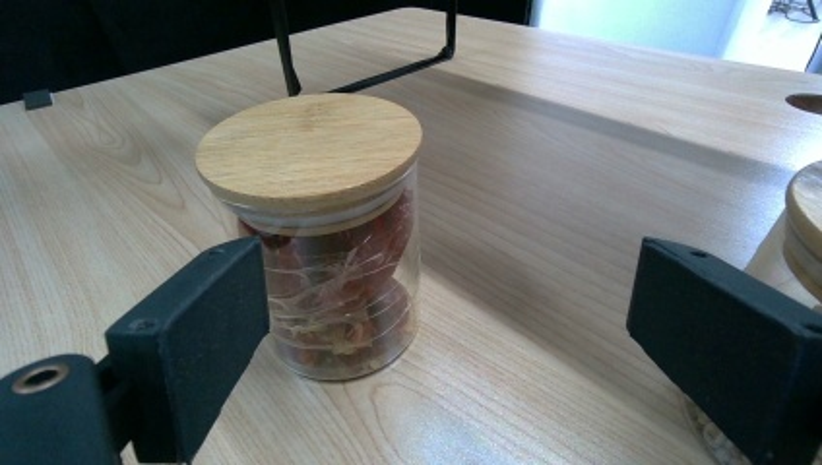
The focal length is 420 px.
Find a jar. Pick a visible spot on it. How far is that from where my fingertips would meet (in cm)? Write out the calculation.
Where the fingertips would meet: pixel (443, 264), depth ≈ 11.2 cm
Jar: pixel (307, 161), depth ≈ 11.6 cm
Ahead = object depth − fingertip depth = 11.6 − 11.2 = 0.4 cm
Right of the fingertips ≈ -3.7 cm
Down from the fingertips ≈ -2.8 cm
Straight-line distance = √(ahead² + right² + down²) = √(0.4² + (-3.7)² + (-2.8)²) = 4.7 cm
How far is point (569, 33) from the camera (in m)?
0.52
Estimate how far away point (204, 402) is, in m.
0.07
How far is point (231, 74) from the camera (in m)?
0.44
